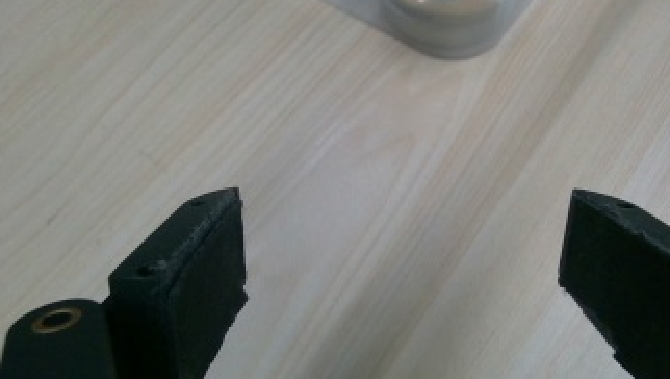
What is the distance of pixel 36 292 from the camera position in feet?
0.65

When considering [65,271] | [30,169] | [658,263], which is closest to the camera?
[658,263]

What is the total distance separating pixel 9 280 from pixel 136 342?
6.86 inches

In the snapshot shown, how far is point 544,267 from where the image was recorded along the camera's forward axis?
17.6 centimetres

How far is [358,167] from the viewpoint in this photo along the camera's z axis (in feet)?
0.66

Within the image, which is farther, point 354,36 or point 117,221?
point 354,36

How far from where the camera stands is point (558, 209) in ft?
0.60

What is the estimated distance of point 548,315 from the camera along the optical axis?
0.17m

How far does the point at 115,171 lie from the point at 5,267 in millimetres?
60

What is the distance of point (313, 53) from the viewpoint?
22.8cm

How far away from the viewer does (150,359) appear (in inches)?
2.69

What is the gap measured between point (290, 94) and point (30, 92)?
13.5 cm

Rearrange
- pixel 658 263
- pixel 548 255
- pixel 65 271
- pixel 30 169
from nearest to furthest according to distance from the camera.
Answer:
pixel 658 263 < pixel 548 255 < pixel 65 271 < pixel 30 169

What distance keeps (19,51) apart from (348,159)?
19.0cm

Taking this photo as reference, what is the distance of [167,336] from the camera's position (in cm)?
6.7

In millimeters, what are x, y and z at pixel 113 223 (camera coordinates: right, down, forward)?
(-98, 15, 206)

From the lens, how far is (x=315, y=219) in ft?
0.64

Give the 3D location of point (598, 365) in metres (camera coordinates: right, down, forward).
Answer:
(0.098, 0.066, 0.161)

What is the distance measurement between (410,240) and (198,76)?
134 mm

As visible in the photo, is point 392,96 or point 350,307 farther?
point 392,96

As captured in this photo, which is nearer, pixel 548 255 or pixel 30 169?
pixel 548 255

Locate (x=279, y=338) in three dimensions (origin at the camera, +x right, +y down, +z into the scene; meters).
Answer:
(-0.021, 0.058, 0.179)

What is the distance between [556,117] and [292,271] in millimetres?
137
